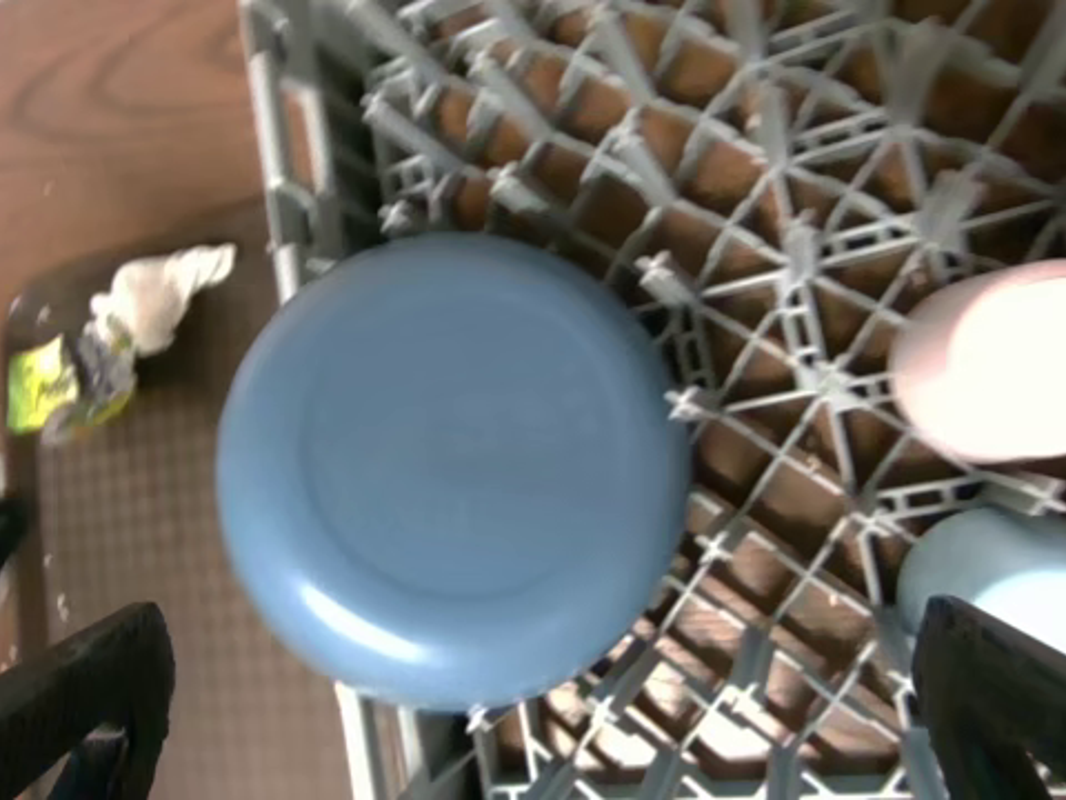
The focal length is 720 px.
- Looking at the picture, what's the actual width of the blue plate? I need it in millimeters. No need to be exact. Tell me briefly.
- For the blue plate, the width is 181 millimeters.
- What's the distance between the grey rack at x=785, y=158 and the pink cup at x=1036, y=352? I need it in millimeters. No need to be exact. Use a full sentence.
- The pink cup at x=1036, y=352 lies at a distance from the grey rack at x=785, y=158 of about 148 millimeters.
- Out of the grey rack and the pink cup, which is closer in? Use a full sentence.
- Of the grey rack and the pink cup, nearest the camera position is the pink cup.
